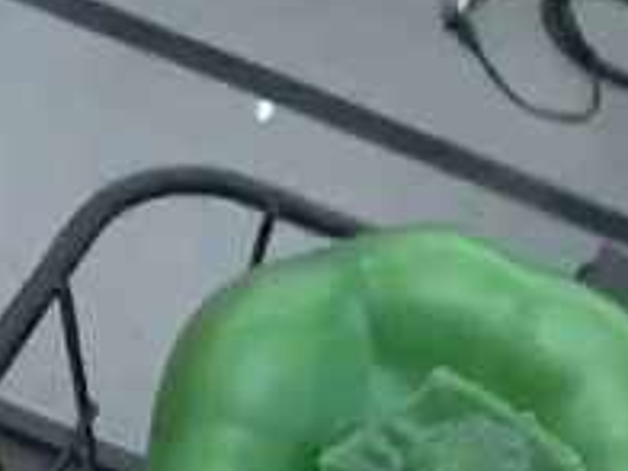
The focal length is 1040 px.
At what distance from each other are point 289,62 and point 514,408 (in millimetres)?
1643

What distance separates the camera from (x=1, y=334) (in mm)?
143

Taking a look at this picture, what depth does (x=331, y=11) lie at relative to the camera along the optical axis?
6.065ft

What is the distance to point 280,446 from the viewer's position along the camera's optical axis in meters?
0.119

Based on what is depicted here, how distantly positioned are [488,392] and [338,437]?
0.019 m

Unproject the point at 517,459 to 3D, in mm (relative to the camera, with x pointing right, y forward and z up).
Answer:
(23, 114, -25)

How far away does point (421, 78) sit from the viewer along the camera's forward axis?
1.788 meters

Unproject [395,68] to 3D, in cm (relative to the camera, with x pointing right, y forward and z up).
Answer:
(14.1, 179.1, 27.6)

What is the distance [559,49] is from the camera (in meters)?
1.932

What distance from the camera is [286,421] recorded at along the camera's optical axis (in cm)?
12.0

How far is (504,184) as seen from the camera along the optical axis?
1.653 meters

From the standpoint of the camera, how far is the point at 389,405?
0.123 meters

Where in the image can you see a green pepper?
(421, 469)
